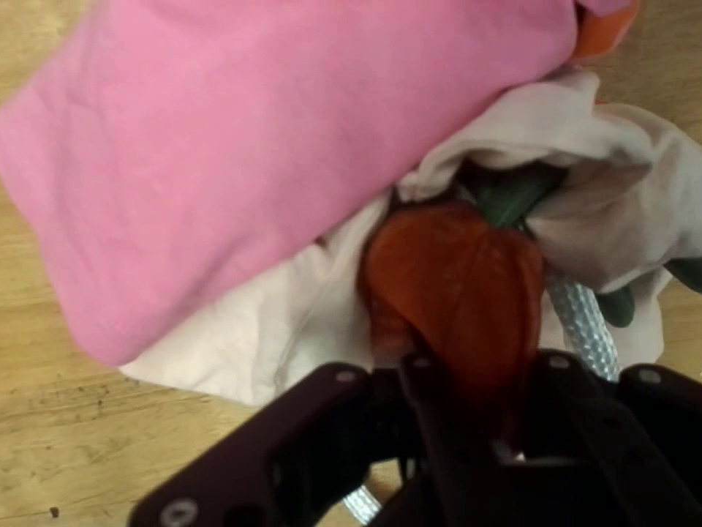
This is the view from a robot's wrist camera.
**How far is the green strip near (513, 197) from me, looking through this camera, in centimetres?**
14.5 cm

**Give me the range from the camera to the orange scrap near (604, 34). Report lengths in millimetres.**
133 mm

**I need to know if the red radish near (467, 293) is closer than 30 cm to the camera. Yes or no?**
Yes

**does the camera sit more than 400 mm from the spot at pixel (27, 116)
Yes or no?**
No

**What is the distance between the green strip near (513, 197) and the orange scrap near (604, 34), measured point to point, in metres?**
0.045 m

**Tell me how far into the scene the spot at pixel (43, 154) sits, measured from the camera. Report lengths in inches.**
7.1 in

